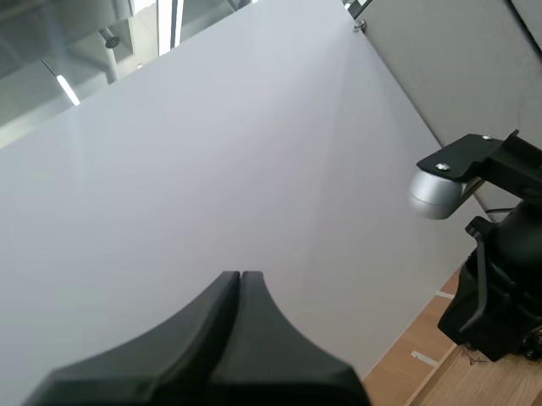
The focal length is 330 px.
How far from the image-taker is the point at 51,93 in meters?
2.25

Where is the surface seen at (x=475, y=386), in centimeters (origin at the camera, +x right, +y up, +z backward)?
(32.4, -30.5, -53.1)

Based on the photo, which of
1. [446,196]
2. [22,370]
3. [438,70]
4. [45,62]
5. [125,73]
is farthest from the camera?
[125,73]

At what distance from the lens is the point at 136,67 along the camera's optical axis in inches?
124.39

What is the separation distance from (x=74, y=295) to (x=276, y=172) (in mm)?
418

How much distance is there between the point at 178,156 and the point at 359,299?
1.594 ft

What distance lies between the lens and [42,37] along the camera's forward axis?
1.83 meters

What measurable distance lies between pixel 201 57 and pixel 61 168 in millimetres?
322

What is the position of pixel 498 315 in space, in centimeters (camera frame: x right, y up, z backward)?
(15.4, -8.0, -22.6)

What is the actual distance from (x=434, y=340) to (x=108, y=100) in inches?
30.87

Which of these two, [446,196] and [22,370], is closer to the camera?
[446,196]

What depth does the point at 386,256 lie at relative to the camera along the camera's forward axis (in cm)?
75.1

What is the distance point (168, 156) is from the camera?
601 mm

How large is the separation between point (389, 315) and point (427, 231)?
0.731ft

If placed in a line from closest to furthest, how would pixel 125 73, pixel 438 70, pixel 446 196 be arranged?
pixel 446 196
pixel 438 70
pixel 125 73

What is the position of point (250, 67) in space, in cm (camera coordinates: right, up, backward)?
(-5.4, 27.0, -66.3)

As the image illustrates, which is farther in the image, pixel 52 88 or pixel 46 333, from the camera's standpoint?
pixel 52 88

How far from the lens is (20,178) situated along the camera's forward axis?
524mm

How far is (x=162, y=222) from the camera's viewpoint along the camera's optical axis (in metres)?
0.59

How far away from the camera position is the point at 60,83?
218.4 centimetres

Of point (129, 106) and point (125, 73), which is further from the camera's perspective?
point (125, 73)

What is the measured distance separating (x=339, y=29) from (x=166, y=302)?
685 mm

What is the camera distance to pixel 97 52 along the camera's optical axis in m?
2.54
